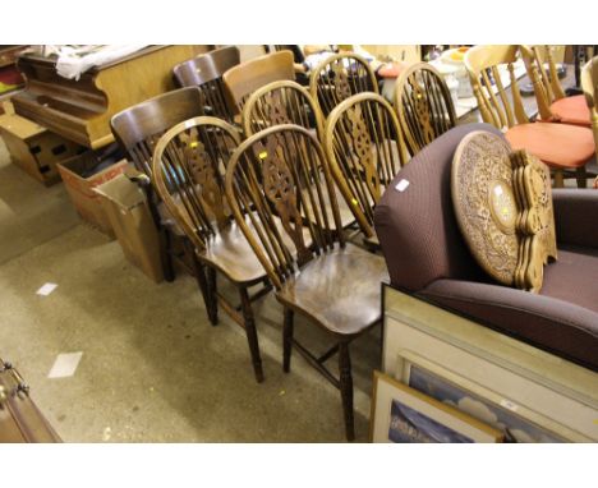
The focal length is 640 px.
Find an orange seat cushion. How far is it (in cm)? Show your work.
Location: (571, 110)
Edges: (551, 105), (589, 115)
Size in pixels = √((589 − 551)² + (115 − 105)²) = 39 px
Real size ≈ 19.0 cm
Distance from the camera = focal length × real size ÷ size in pixels = 640 × 19.0 ÷ 39 = 311.8 cm
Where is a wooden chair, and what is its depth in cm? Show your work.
Location: (295, 261)
Edges: (262, 133), (352, 437)
Size in pixels = √((352 − 262)² + (437 − 133)²) = 317 px
Real size ≈ 109.8 cm
Distance from the camera = focal length × real size ÷ size in pixels = 640 × 109.8 ÷ 317 = 221.7 cm
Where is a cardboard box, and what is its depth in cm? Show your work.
Location: (133, 224)
Edges: (113, 179), (157, 281)
Size in pixels = √((157 − 113)² + (281 − 179)²) = 111 px
Real size ≈ 51.0 cm
Distance from the camera = focal length × real size ÷ size in pixels = 640 × 51.0 ÷ 111 = 294.1 cm
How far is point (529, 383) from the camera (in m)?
1.74
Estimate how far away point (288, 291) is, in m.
2.21
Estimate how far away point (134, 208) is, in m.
2.77
